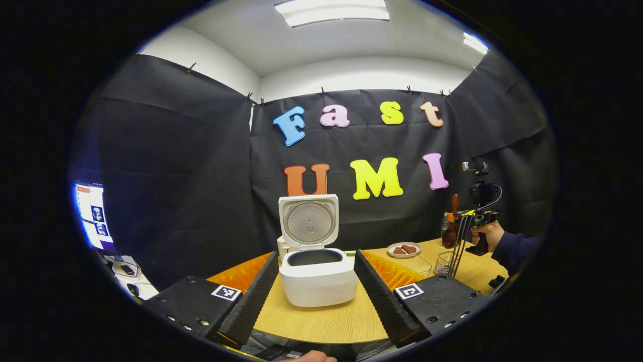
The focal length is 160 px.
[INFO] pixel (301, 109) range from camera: 112.8 centimeters
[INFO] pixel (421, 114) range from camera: 97.7 centimeters
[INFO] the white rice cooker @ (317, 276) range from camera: 32.1 centimeters
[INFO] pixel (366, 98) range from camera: 106.0 centimeters
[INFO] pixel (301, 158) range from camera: 110.0 centimeters
